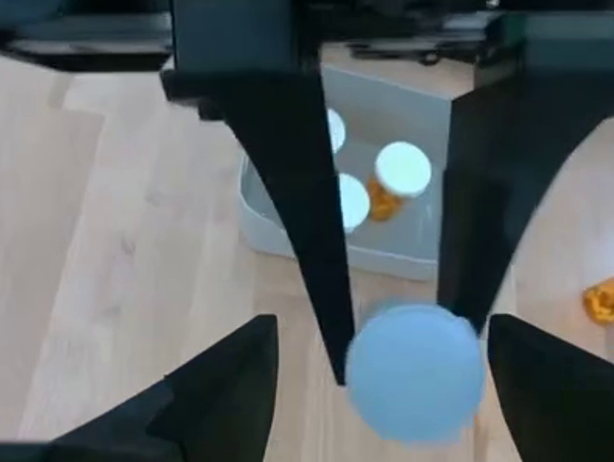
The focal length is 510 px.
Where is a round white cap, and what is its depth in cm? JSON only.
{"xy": [404, 169], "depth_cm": 39.0}
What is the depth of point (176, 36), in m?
0.087
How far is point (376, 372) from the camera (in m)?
0.094
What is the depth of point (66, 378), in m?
0.343
